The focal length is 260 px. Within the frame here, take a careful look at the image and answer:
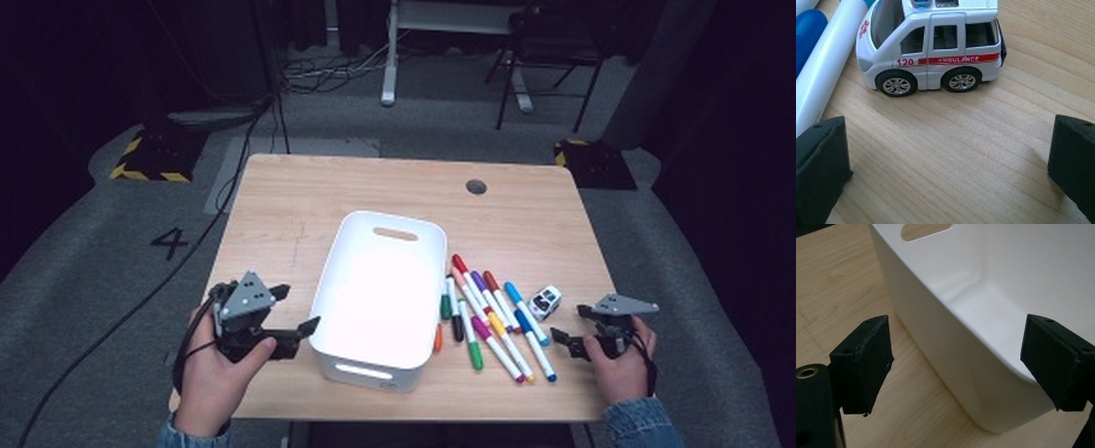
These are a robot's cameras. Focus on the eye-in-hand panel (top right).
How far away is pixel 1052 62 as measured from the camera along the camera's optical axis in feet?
0.439

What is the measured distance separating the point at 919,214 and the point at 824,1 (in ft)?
0.416

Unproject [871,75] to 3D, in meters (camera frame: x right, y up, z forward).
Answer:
(-0.031, 0.015, 0.108)

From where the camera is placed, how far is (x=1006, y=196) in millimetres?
101

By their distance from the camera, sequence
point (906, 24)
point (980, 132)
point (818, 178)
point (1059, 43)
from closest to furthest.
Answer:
point (818, 178)
point (906, 24)
point (980, 132)
point (1059, 43)

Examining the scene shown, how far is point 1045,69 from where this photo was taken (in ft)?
0.430

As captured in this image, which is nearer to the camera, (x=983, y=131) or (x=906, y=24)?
(x=906, y=24)

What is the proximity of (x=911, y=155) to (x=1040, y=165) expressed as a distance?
52mm

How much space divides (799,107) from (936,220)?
0.225ft

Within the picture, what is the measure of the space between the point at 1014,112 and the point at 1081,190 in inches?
1.88

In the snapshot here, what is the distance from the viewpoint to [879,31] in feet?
0.344

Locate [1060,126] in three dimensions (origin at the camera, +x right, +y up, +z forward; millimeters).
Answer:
(35, -5, 83)

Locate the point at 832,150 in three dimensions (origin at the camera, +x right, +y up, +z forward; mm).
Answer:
(-32, -11, 73)

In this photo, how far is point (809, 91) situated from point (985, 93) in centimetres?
7.6

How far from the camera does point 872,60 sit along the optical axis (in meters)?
0.102

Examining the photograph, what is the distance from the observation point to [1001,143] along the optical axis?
0.111 m

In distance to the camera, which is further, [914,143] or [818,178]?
[914,143]

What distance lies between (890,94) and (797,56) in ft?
0.150

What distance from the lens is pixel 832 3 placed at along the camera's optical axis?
0.144 m

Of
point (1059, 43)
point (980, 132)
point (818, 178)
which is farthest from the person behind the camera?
point (1059, 43)

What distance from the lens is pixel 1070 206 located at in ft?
0.330

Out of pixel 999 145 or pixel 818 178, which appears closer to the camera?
pixel 818 178

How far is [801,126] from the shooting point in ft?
0.323
